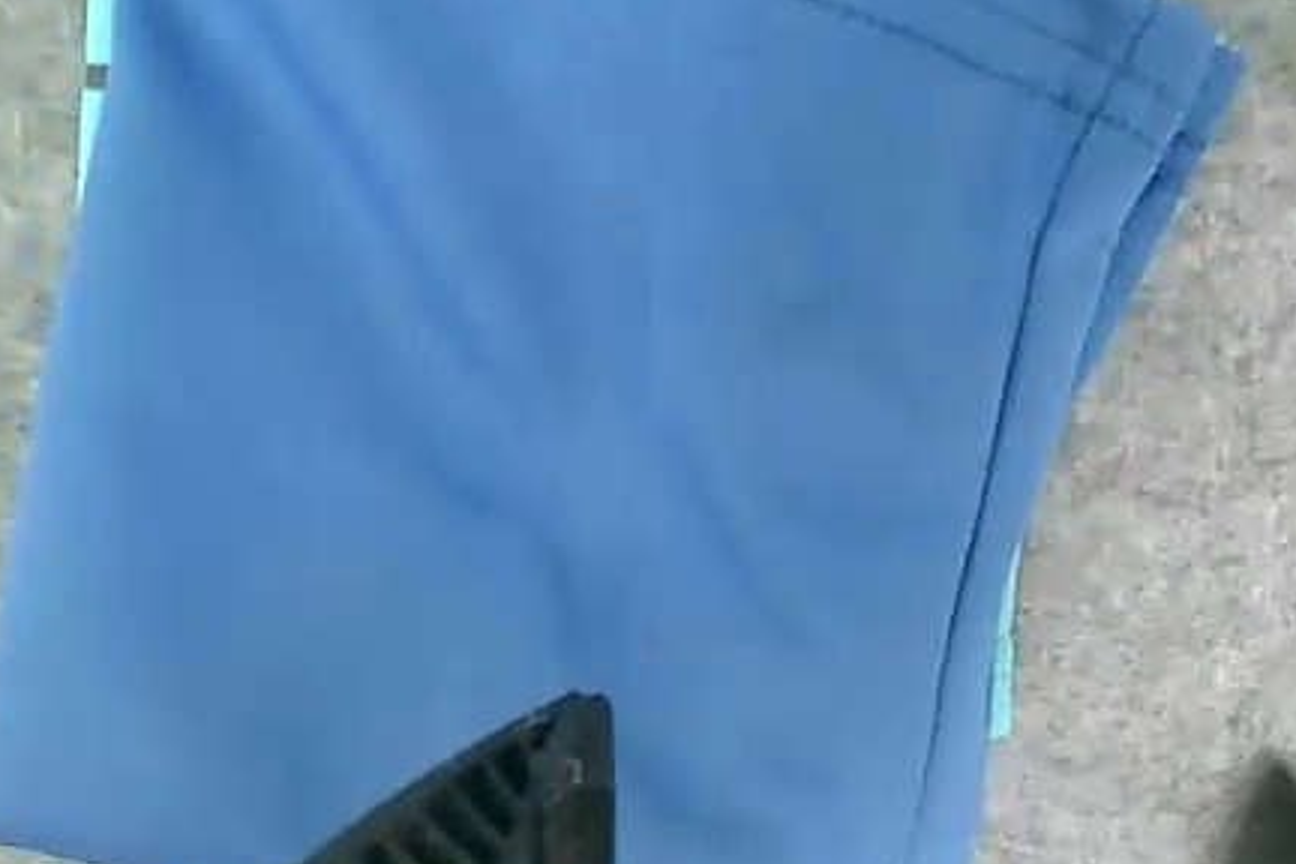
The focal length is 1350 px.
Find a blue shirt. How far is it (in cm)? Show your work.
Pixel: (601, 313)
Edges: (71, 269), (1061, 422)
Span in pixels = √((1061 - 71)² + (422 - 269)²) = 1002 px
True span ≈ 13.5 cm
Distance = focal length · true span / span in pixels = 1350 · 13.5 / 1002 = 18.2 cm
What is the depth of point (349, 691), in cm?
18.9
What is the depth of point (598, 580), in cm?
18.9
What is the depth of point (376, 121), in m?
0.171
